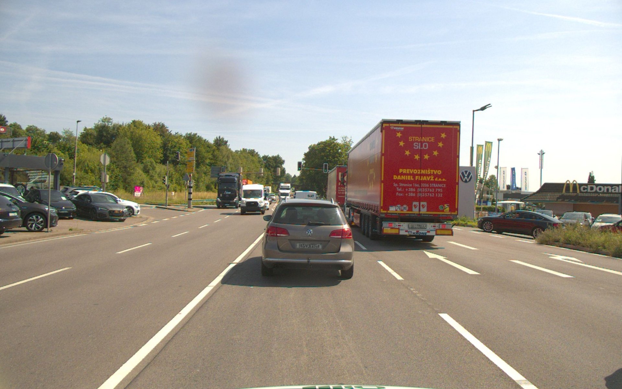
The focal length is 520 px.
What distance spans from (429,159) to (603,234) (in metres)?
5.94

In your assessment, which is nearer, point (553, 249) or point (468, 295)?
point (468, 295)

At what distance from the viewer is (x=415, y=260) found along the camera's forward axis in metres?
13.3

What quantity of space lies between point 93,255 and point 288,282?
686 cm

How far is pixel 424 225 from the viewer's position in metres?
17.1

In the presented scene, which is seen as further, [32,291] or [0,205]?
[0,205]

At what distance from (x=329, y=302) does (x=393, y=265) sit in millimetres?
4709

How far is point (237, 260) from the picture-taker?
12386 mm

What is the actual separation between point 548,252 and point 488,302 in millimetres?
9060

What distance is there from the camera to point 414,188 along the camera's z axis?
1682cm

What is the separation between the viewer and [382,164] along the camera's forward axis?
54.8ft

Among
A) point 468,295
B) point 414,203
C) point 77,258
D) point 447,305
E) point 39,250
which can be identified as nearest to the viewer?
point 447,305

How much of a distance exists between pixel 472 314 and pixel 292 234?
3328mm

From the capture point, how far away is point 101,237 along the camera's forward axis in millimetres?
19590

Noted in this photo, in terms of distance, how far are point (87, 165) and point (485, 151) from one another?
51000 mm

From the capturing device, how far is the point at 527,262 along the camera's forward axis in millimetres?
13274

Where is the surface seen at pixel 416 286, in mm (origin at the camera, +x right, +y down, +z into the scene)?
(1758, 1600, 9209)

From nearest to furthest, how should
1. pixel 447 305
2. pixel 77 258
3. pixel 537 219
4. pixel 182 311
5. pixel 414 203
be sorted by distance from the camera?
pixel 182 311, pixel 447 305, pixel 77 258, pixel 414 203, pixel 537 219

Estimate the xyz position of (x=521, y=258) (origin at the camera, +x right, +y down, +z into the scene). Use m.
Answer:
(5.57, 1.73, 14.16)

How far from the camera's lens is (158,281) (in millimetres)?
9424

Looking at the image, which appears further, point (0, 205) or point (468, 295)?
point (0, 205)

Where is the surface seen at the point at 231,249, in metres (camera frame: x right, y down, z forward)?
(-2.41, 1.59, 14.94)

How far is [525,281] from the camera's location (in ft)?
32.7
